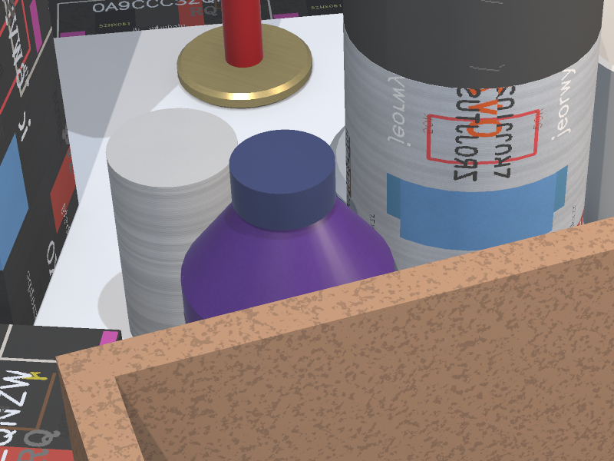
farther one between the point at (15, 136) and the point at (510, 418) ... the point at (15, 136)
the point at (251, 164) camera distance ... 46.4 cm
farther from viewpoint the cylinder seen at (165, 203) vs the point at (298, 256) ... the cylinder seen at (165, 203)
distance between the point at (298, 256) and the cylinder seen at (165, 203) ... 9.6 cm
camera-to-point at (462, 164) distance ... 47.5 cm
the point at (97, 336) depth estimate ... 55.2 cm
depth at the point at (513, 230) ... 49.2 cm
